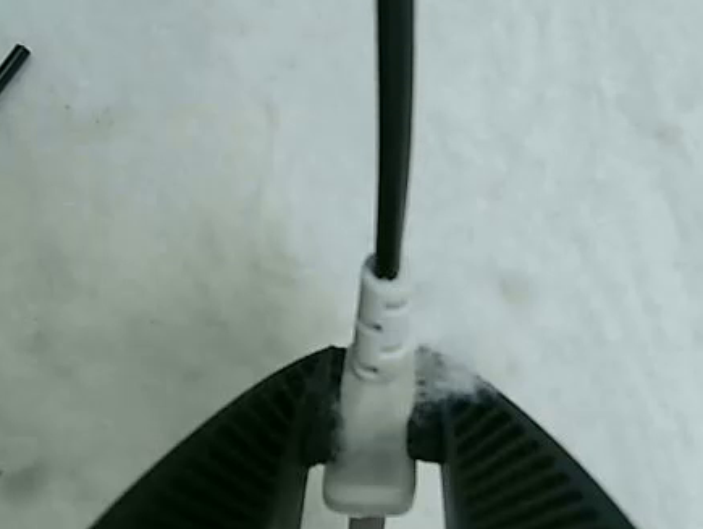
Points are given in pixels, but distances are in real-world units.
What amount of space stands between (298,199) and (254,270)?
20 mm

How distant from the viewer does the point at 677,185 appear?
0.166 m

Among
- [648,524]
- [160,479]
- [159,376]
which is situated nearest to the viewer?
[160,479]

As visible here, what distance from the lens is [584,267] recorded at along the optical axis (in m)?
0.167

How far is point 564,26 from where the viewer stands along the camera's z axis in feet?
0.574

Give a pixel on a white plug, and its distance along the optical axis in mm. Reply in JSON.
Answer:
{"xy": [374, 448], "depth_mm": 125}

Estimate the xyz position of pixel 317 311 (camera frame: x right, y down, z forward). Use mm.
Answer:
(-8, 11, 175)

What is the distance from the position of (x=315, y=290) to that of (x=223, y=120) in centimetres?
4.8

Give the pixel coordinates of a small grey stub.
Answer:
(364, 526)

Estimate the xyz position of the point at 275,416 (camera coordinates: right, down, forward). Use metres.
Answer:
(-0.012, 0.024, 0.116)

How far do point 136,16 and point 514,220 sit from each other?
10.8 cm

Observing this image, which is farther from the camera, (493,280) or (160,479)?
(493,280)

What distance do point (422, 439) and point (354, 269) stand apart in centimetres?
6.1

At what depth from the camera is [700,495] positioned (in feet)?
0.514

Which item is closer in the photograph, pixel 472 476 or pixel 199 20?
pixel 472 476

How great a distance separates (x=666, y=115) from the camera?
0.554 ft

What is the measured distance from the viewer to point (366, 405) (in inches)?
4.87

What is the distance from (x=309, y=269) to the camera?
6.94 inches

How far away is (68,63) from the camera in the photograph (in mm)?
192
